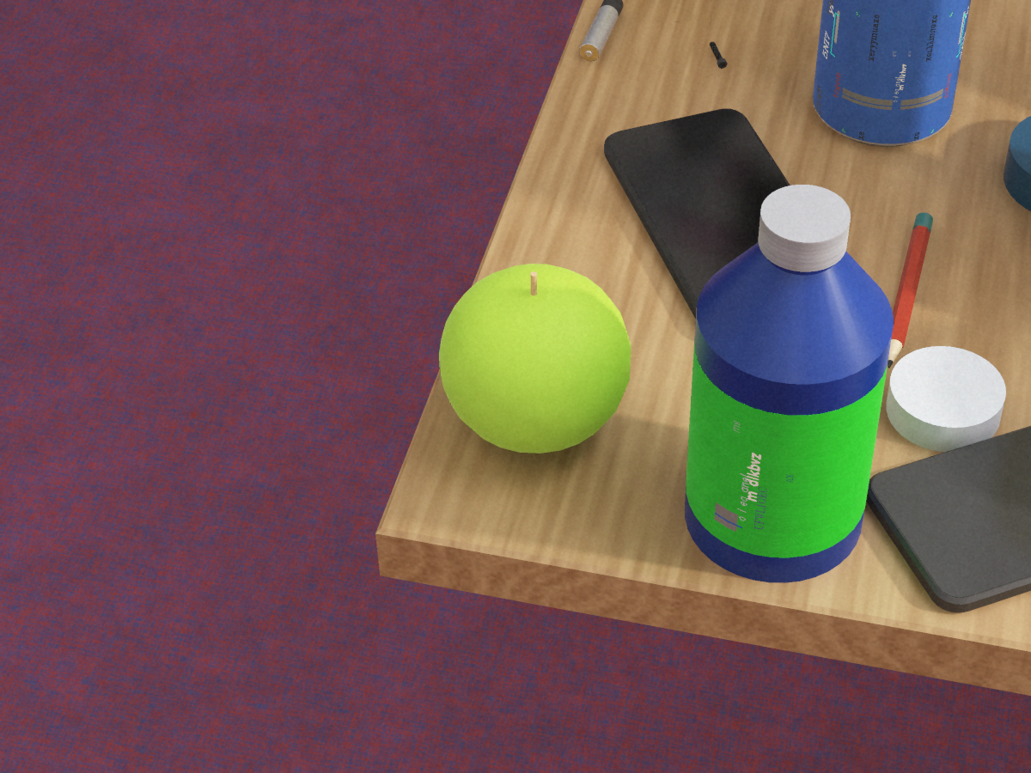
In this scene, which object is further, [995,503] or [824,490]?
[995,503]

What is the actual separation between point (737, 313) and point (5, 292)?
1320 mm

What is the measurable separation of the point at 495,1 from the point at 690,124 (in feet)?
4.256

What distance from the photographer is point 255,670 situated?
157.0 cm

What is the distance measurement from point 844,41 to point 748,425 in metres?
0.274

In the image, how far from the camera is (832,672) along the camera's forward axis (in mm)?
1557

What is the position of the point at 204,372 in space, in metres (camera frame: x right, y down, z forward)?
(-0.280, -0.013, 1.804)

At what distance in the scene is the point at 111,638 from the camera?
1.595 meters

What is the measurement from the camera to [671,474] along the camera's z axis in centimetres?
79.8

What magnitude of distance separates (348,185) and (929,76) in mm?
1132

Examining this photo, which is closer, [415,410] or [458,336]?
[458,336]

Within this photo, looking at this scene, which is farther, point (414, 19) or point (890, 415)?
point (414, 19)

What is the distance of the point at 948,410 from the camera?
0.799 m

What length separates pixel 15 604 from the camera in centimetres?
162.2

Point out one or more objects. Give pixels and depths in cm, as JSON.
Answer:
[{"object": "bolt", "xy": [718, 56], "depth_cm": 98.6}, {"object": "cap", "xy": [945, 398], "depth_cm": 80.4}]

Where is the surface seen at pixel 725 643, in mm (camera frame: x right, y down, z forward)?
(166, 203, 1579)

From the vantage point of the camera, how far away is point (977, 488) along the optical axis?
2.555ft

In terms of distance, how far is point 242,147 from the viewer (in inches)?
79.88
